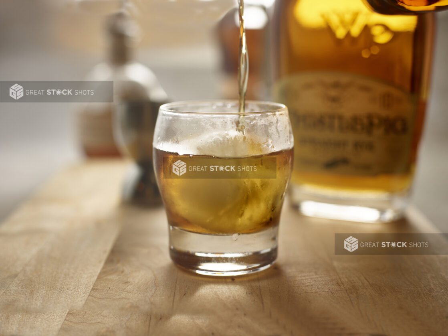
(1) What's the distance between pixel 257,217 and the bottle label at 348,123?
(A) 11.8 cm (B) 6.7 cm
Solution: (A)
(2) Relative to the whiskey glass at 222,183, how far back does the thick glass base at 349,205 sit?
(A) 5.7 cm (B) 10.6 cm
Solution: (B)
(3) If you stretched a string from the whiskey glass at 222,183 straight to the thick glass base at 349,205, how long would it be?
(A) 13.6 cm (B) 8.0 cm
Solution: (A)
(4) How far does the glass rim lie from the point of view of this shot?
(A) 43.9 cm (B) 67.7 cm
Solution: (A)
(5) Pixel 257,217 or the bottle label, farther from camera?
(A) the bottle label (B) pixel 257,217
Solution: (A)
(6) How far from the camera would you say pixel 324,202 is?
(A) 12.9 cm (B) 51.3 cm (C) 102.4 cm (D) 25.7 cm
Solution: (B)
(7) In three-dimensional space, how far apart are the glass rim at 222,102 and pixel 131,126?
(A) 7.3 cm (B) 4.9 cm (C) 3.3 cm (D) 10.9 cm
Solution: (D)
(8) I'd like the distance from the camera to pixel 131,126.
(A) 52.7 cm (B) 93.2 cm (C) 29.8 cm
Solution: (A)
